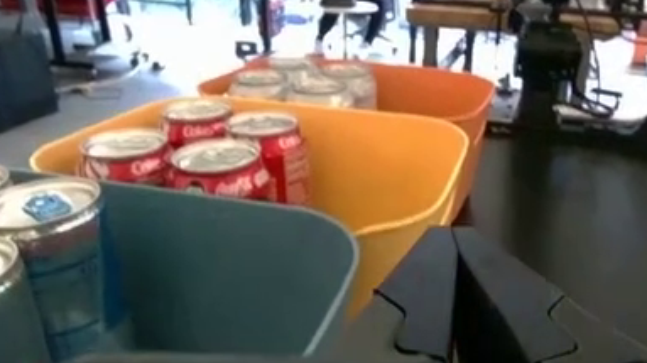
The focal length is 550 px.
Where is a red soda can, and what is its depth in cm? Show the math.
Location: (264, 127)
Opposite edges: (254, 114), (308, 193)
Apparent size = sqrt((308 - 254)^2 + (193 - 114)^2) = 96 px
Physical size ≈ 7.5 cm
Depth = focal length * physical size / apparent size = 550 * 7.5 / 96 = 43.0 cm
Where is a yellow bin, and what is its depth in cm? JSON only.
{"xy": [387, 156], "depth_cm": 46.0}
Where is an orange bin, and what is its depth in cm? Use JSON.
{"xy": [421, 92], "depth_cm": 62.9}
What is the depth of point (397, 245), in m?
0.319
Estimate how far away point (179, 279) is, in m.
0.338
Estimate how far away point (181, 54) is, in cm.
425.0
